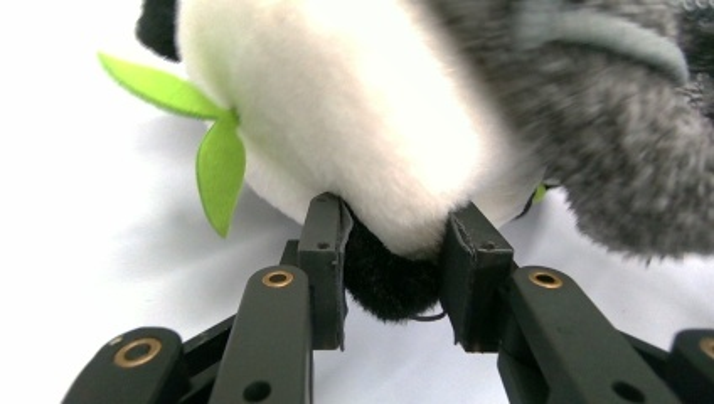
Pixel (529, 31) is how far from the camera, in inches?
approx. 3.8 inches
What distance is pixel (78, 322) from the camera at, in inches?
approx. 4.4 inches
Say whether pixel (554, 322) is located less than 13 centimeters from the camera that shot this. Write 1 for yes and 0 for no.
1
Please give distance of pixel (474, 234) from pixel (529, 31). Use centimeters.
approx. 5.9 centimeters
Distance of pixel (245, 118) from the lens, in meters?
approx. 0.106 meters
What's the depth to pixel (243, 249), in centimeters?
approx. 14.7 centimeters
